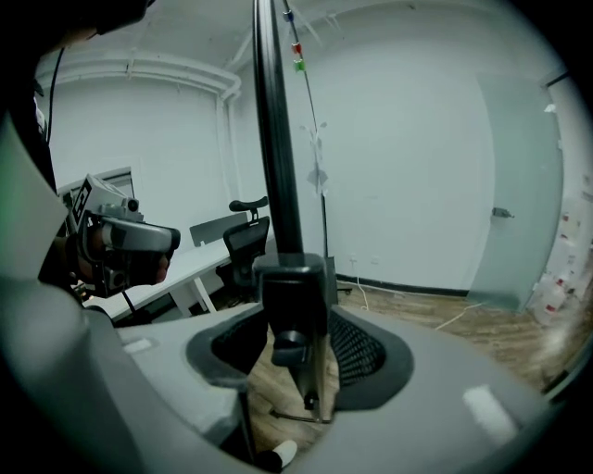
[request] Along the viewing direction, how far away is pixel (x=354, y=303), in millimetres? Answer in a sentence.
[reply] Looking through the camera, pixel (x=354, y=303) is about 1360 mm away.
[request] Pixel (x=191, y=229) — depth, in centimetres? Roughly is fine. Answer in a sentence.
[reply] The distance from the camera to pixel (x=191, y=229) is 135 cm.
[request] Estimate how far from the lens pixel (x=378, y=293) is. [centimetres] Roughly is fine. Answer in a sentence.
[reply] Measured from the camera, pixel (x=378, y=293) is 139 cm away.
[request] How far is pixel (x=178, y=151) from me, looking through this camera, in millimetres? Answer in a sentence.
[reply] Pixel (x=178, y=151) has a depth from the camera of 1239 mm.
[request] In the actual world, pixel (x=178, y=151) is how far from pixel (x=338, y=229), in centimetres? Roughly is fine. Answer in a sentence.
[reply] The distance separating pixel (x=178, y=151) and pixel (x=338, y=229) is roughly 215 cm.
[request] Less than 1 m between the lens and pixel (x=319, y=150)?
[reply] No.
